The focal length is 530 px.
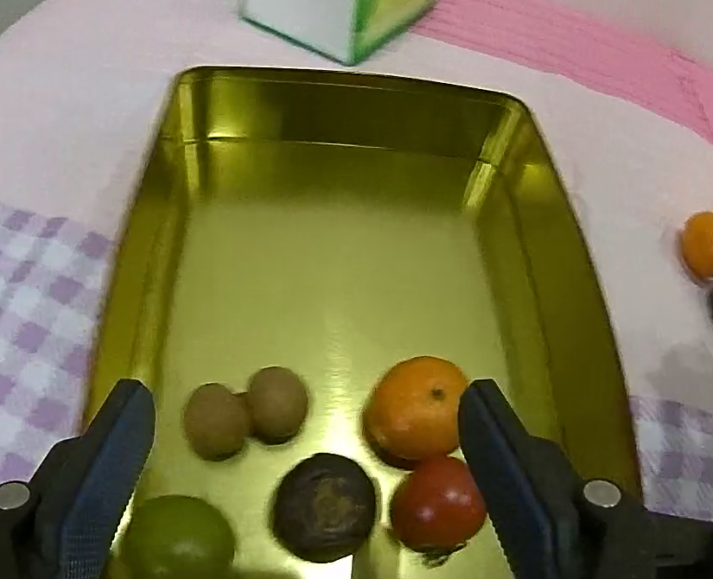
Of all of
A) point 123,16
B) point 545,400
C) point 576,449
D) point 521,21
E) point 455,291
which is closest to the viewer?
point 576,449

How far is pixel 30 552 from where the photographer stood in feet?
0.205

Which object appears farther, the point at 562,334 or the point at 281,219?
the point at 281,219

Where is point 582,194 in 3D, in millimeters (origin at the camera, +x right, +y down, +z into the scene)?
(132, -52, 287)

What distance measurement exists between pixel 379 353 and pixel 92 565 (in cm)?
15.3

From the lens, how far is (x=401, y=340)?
0.218 metres

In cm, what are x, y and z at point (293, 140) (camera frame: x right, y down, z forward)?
(-3.2, -7.7, 26.7)

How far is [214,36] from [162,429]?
26.4 centimetres

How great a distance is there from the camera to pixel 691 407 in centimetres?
21.9

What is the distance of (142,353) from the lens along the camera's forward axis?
0.626 ft

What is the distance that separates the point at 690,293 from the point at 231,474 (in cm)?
25.5

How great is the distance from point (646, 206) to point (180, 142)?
0.890 ft

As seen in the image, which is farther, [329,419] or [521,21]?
[521,21]

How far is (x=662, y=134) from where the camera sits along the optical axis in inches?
13.48

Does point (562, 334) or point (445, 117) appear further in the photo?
point (445, 117)

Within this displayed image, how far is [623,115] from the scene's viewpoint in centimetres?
34.5

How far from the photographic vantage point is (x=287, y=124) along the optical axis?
257mm

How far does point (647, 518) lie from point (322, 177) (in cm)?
21.9

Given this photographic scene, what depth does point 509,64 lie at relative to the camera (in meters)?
0.354

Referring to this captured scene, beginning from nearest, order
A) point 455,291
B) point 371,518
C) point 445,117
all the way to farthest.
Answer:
point 371,518, point 455,291, point 445,117

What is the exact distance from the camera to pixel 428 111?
25.5cm

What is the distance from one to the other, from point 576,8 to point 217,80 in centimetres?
38.9

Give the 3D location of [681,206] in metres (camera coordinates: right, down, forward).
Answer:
(0.215, -0.050, 0.300)
